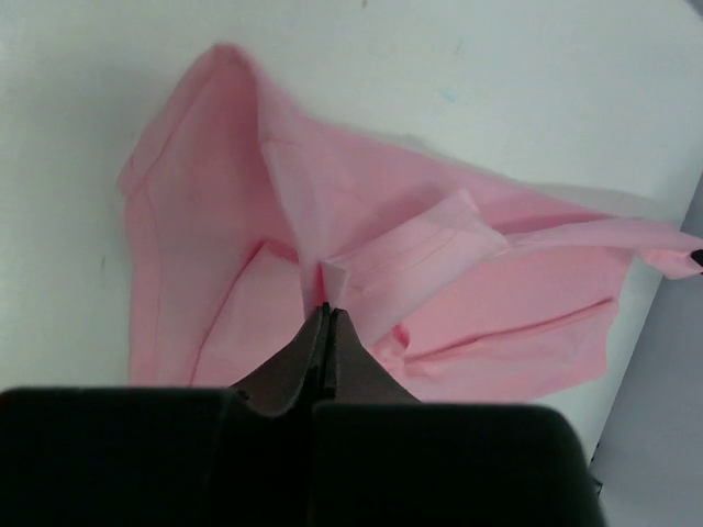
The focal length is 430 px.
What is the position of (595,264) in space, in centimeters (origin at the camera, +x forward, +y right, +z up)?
(50.5, 29.1, 0.3)

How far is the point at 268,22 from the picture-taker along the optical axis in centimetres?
22.7

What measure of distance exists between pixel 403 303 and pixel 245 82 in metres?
0.150

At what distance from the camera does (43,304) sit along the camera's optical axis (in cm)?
20.8

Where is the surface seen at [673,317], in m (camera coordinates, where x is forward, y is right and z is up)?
(0.680, 0.519, -0.082)

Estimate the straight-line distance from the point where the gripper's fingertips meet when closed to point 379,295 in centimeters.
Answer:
8.7

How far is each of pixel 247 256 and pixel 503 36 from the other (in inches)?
9.96

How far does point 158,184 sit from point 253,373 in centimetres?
16.6

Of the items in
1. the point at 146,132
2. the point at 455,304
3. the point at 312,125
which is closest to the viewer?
the point at 146,132

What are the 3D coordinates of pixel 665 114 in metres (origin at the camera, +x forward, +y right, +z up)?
(0.502, 0.372, 0.179)

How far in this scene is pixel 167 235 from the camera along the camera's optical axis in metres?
0.230

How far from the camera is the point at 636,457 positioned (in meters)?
0.723

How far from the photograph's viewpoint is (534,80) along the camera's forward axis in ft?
1.168

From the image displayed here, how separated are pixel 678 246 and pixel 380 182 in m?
0.368

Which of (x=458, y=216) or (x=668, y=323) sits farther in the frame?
(x=668, y=323)

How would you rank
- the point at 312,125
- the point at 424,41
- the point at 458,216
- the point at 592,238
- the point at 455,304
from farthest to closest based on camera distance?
the point at 592,238 > the point at 455,304 > the point at 458,216 > the point at 424,41 > the point at 312,125

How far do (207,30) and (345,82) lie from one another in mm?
85

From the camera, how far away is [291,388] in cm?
8.0

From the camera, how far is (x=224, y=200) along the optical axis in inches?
9.53

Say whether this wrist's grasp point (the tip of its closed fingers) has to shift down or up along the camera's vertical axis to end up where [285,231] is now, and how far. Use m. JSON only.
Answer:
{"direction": "up", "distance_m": 0.040}

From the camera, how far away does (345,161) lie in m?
0.278

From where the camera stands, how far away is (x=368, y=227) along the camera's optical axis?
0.987 ft

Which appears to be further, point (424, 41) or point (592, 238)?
point (592, 238)

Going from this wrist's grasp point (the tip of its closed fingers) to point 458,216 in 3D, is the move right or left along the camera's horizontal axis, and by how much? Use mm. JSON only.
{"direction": "right", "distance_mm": 87}

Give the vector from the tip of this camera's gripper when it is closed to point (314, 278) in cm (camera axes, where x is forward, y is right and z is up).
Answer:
(4.5, -1.0, 1.2)

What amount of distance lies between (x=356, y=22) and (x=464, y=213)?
153mm
